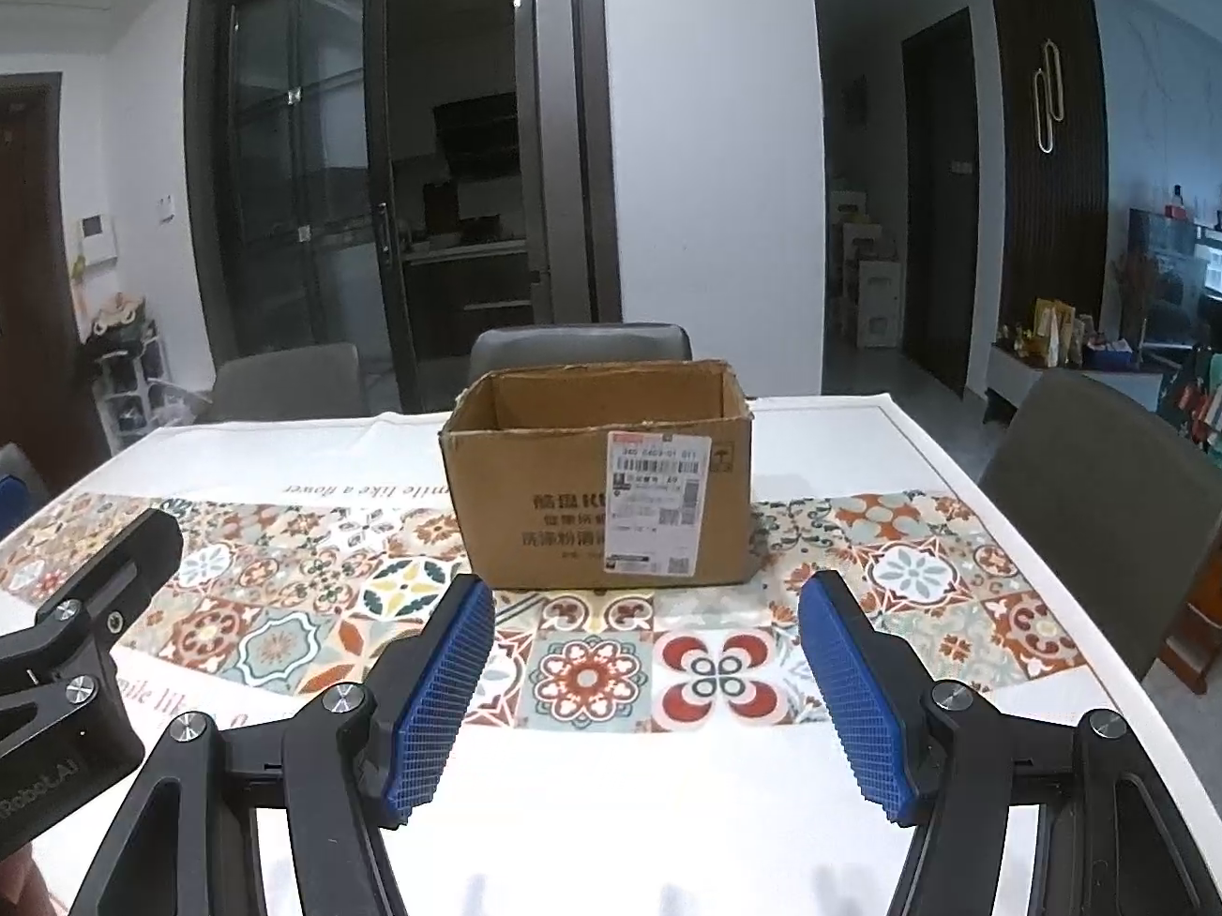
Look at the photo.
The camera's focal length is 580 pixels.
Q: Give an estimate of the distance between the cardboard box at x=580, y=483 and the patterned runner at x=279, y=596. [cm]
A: About 32.4 cm apart.
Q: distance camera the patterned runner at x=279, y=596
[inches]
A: It's about 17.8 in away.
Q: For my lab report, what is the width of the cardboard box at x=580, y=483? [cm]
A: About 22.6 cm across.
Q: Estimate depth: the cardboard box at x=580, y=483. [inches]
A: Approximately 16.6 in.
